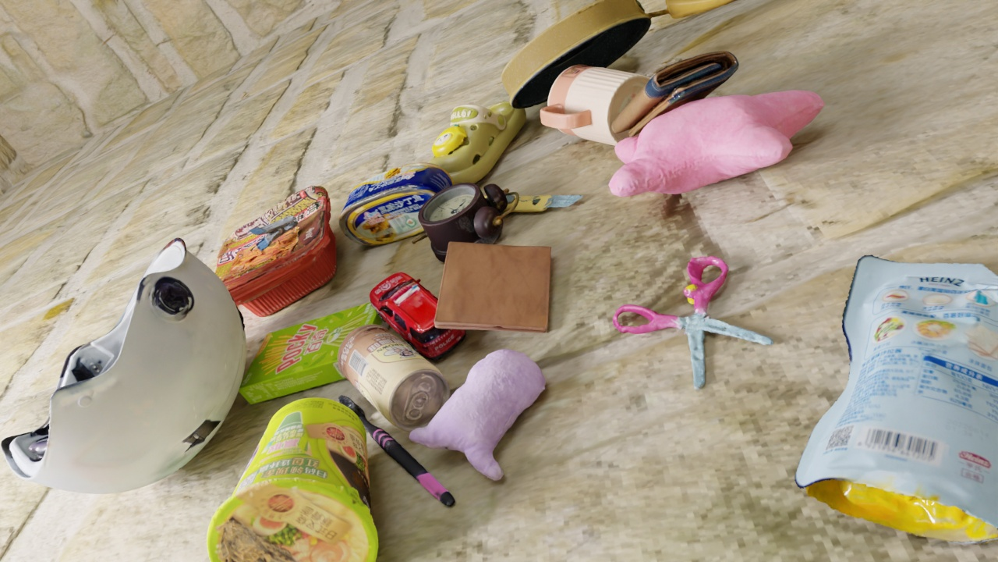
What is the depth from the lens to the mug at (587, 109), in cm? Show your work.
Edge pixels: (542, 107), (625, 137)
Real size across the line of sight ≈ 9.8 cm
Size in pixels = √((625 - 542)² + (137 - 107)²) = 88 px
Focal length ≈ 720 px
Distance = focal length · real size / size in pixels = 720 · 9.8 / 88 = 80.2 cm
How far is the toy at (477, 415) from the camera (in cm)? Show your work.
Edge pixels: (524, 353), (471, 464)
Real size across the line of sight ≈ 9.5 cm
Size in pixels = √((524 - 471)² + (464 - 353)²) = 123 px
Distance = focal length · real size / size in pixels = 720 · 9.5 / 123 = 55.6 cm
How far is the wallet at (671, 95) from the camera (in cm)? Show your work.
Edge pixels: (610, 127), (736, 58)
Real size across the line of sight ≈ 14.2 cm
Size in pixels = √((736 - 610)² + (127 - 58)²) = 144 px
Distance = focal length · real size / size in pixels = 720 · 14.2 / 144 = 71.0 cm
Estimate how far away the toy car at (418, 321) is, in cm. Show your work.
Edge pixels: (383, 280), (449, 351)
Real size across the line of sight ≈ 9.3 cm
Size in pixels = √((449 - 383)² + (351 - 280)²) = 97 px
Distance = focal length · real size / size in pixels = 720 · 9.3 / 97 = 69.0 cm
